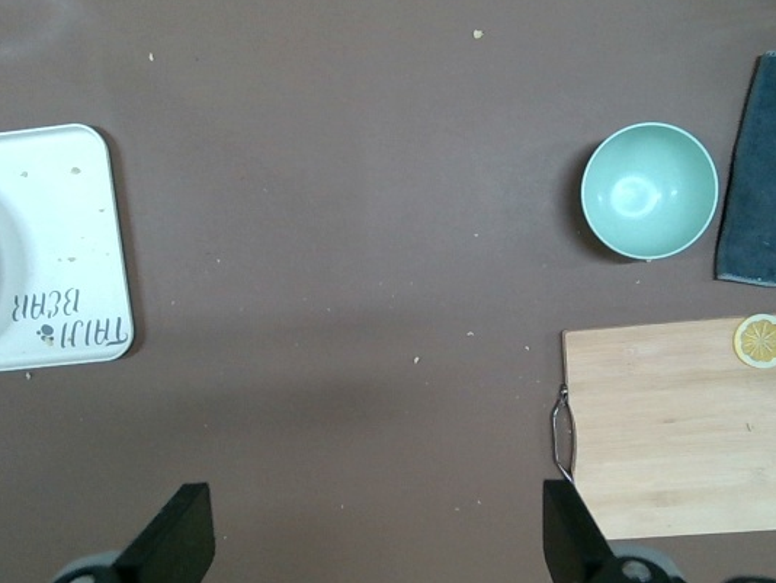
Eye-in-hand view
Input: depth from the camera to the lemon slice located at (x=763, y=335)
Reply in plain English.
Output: 59.5 centimetres.
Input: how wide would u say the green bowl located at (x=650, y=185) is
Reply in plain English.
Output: That'd be about 13.0 centimetres.
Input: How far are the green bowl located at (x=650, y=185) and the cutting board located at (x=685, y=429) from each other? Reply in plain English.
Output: Approximately 26.7 centimetres.
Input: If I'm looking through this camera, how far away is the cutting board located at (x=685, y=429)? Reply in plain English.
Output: Estimated at 60.8 centimetres.
